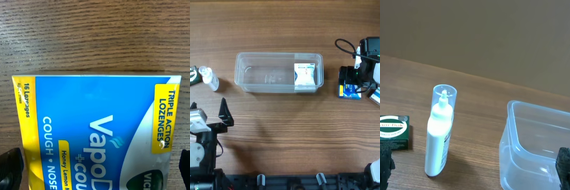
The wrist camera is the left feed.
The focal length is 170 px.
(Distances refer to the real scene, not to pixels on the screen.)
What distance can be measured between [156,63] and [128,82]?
3.4 cm

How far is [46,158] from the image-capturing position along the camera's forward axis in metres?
0.09

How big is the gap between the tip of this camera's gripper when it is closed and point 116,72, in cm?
4.9

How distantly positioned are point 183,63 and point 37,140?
3.63 inches

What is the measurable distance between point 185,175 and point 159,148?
0.97 inches

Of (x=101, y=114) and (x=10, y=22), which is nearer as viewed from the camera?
(x=101, y=114)

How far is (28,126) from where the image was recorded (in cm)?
8.8

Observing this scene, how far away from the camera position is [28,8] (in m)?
0.10

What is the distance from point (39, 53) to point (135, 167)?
0.09m

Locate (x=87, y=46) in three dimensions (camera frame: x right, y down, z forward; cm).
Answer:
(-0.4, -2.9, 10.4)

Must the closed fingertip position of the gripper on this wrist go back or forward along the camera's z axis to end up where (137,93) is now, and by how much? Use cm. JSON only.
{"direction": "back", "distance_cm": 1.8}

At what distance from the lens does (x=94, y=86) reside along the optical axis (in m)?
0.08

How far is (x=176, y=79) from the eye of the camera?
0.245 ft

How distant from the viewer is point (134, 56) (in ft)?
0.33

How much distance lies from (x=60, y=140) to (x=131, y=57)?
0.06 meters

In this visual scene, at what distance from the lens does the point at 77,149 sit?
8.7 centimetres

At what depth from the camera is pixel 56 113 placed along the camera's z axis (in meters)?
0.08

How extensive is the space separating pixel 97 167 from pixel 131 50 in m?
0.07

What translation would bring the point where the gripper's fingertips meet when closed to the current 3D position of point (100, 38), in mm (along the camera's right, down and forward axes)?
(-2, -68, 6)

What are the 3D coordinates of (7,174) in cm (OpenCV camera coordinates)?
(-4.1, 3.7, 8.2)

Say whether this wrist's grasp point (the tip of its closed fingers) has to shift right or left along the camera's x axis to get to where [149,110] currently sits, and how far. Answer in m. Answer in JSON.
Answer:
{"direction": "right", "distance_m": 0.019}

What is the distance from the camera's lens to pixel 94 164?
8.7 centimetres

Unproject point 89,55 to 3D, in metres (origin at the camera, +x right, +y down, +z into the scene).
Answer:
(-0.003, -0.024, 0.104)
